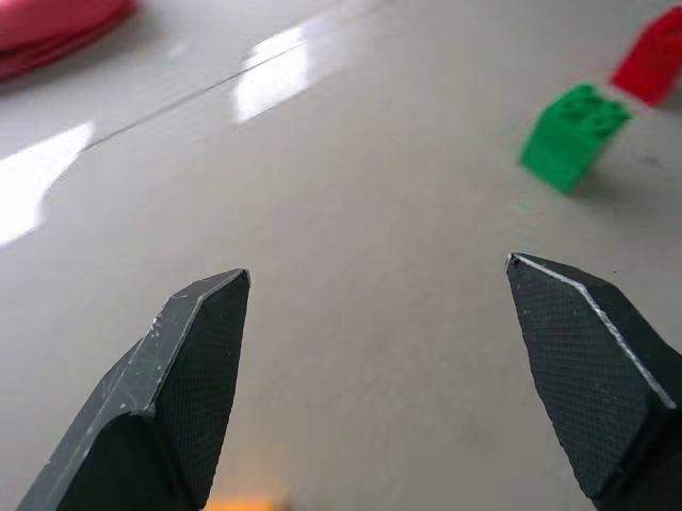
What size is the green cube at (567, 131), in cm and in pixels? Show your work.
Physical span ≈ 3.3 cm
Edges: (541, 112), (598, 155)
Span in the image = √((598 − 541)² + (155 − 112)²) = 71 px
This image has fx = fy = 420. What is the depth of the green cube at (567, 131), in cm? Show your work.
Depth = focal length × physical span ÷ span in the image = 420 × 3.3 ÷ 71 = 19.5 cm
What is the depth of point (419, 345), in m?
0.170
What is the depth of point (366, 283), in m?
0.187
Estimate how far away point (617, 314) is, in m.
0.068
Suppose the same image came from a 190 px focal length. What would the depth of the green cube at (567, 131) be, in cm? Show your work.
Depth = focal length × physical span ÷ span in the image = 190 × 3.3 ÷ 71 = 8.8 cm
